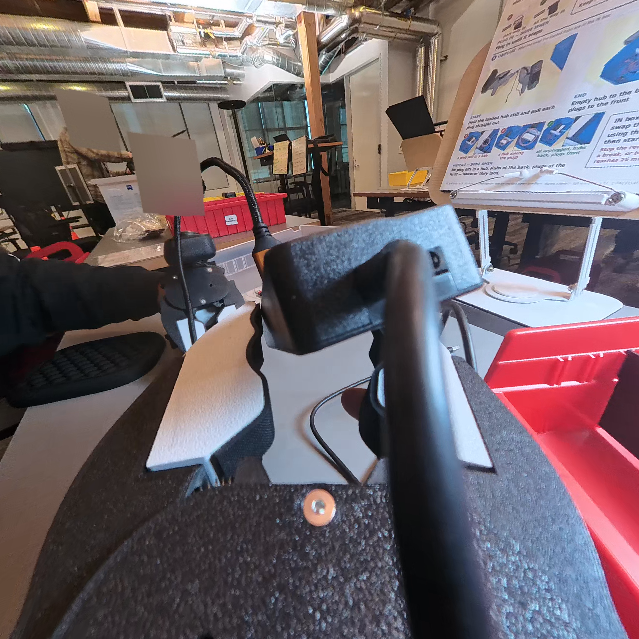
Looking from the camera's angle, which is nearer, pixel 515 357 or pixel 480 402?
pixel 480 402

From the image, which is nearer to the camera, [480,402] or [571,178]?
[480,402]

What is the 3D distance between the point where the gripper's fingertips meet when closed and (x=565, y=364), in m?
0.199

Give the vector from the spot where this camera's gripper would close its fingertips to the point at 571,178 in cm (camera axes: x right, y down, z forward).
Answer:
(29.8, -15.7, 17.2)

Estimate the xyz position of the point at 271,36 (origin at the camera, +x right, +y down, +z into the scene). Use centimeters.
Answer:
(-75.7, -442.3, 418.9)

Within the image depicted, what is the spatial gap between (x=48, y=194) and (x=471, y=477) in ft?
24.222

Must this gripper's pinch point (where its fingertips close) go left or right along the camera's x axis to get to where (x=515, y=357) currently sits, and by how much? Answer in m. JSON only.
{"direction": "right", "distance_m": 0.147}

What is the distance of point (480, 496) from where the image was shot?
55 millimetres

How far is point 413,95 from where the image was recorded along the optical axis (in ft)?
15.007

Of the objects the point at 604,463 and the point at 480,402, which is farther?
the point at 604,463

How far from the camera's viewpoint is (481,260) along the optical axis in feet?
1.619

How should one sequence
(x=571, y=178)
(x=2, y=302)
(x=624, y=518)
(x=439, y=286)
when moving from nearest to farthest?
(x=439, y=286) < (x=624, y=518) < (x=571, y=178) < (x=2, y=302)

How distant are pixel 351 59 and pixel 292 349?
6.566 metres

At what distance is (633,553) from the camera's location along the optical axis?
12.3cm

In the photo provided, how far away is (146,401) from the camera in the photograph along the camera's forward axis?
0.245ft

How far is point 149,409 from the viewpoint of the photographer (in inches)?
2.85

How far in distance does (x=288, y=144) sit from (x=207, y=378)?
131.85 inches

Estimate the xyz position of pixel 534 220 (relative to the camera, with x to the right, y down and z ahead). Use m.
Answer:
(1.123, -0.515, 1.399)

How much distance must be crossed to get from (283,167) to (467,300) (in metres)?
3.058

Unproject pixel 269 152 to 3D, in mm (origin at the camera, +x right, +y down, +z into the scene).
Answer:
(-653, -2196, 3521)

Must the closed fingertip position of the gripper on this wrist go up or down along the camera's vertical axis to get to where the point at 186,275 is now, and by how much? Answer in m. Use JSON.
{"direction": "up", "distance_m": 0.045}

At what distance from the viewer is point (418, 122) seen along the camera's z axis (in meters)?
1.770

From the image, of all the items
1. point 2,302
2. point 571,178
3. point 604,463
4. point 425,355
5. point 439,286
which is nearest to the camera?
point 425,355

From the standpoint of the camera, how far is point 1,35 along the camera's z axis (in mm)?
3420

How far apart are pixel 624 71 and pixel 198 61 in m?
6.783

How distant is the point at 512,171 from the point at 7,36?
6.288 meters

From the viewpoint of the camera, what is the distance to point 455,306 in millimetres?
383
